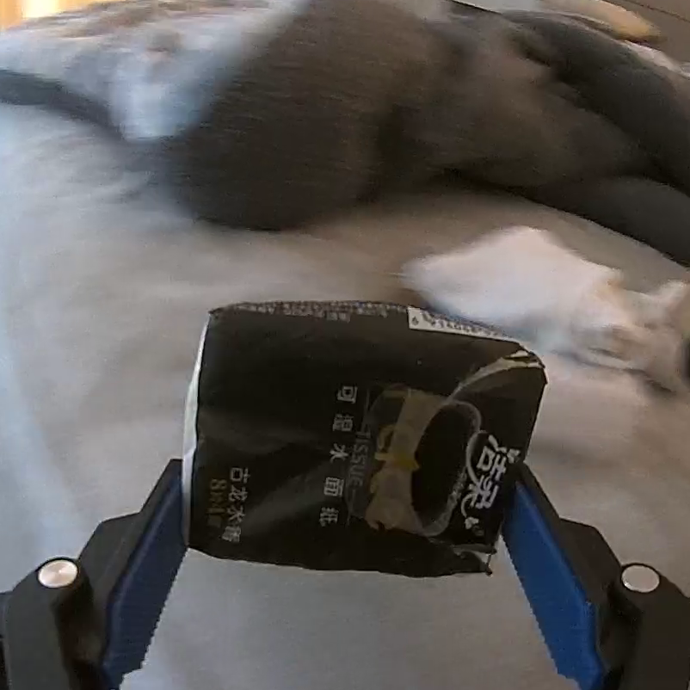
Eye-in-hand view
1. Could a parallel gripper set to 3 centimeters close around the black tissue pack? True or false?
False.
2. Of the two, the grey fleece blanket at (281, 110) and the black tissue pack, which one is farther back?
grey fleece blanket
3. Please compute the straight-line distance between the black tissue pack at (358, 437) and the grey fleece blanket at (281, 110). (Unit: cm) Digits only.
19
